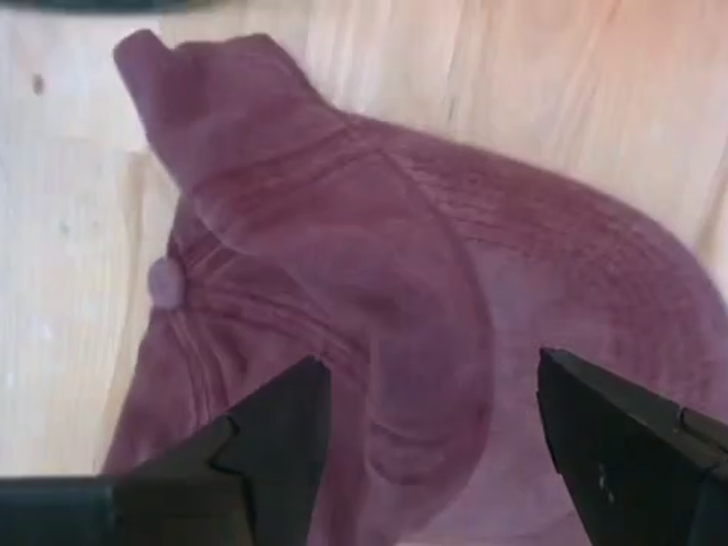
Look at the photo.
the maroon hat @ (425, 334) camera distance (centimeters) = 16.8
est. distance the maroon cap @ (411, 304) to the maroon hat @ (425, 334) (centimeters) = 1.2
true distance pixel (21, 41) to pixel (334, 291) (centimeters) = 12.5
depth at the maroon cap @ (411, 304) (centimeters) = 16.5
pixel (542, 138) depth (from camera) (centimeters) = 15.4
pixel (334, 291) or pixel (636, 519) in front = pixel (636, 519)
